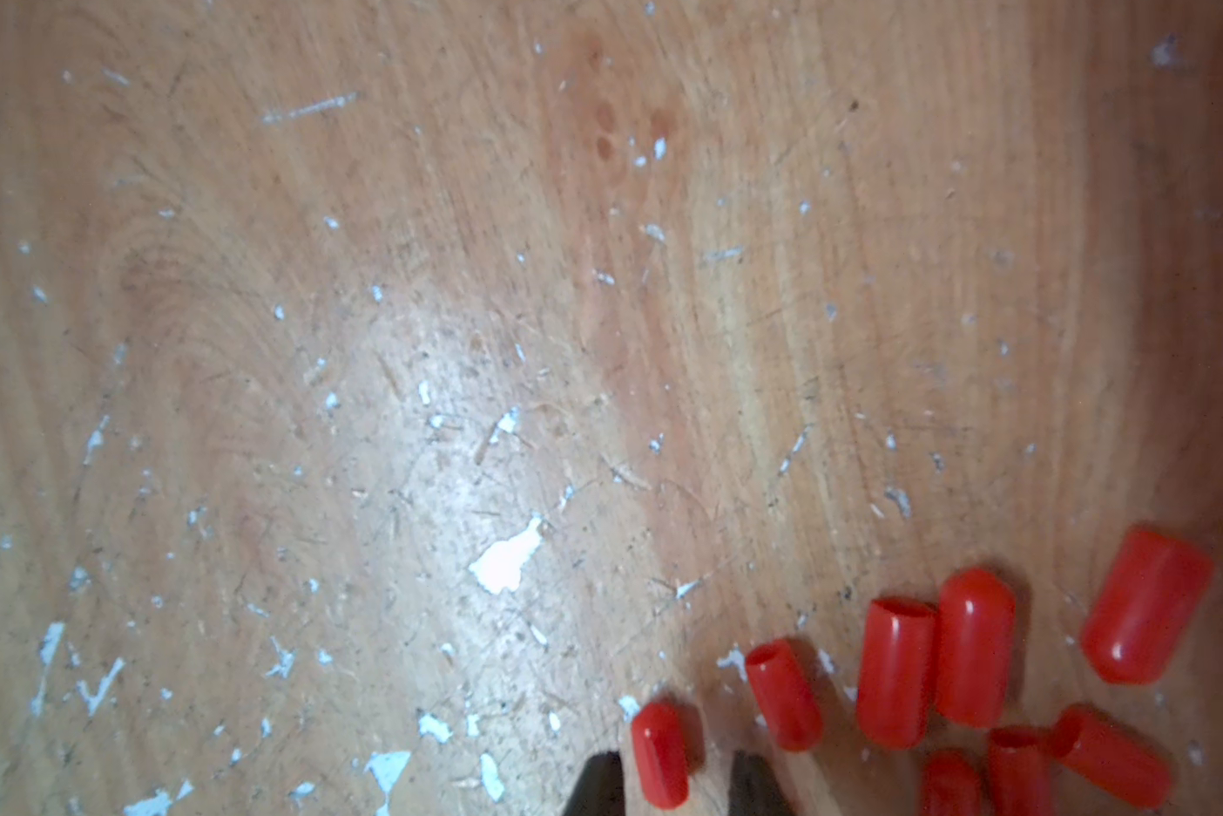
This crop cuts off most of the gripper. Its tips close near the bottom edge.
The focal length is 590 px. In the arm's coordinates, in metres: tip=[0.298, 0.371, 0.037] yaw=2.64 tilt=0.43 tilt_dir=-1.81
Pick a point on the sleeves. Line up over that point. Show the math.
Sleeves: at (659, 768)
Going straight down, the gripper lands at: (710, 733)
Error right in the picture ≈ -0.009 m
Error up in the picture ≈ -0.004 m
Picture right, in the arm's axes = (cos(yaw), sin(yaw)) = (cos(2.64), sin(2.64)) = (-0.877, 0.481)
Picture up, in the arm's axes = (-sin(yaw), cos(yaw)) = (-0.481, -0.877)
Move = error right * picture right + error up * picture up = -0.009 * (-0.877, 0.481) + (-0.004) * (-0.481, -0.877) = (0.010, -0.001) m
New position = tip + move = (0.298, 0.371) + (0.010, -0.001) = (0.308, 0.370) m
Length of the move = sqrt(0.010^2 + (-0.001)^2) = 0.010 m
Lined up before moving (within 0.02 m)? 0.010 < 0.02, so yes
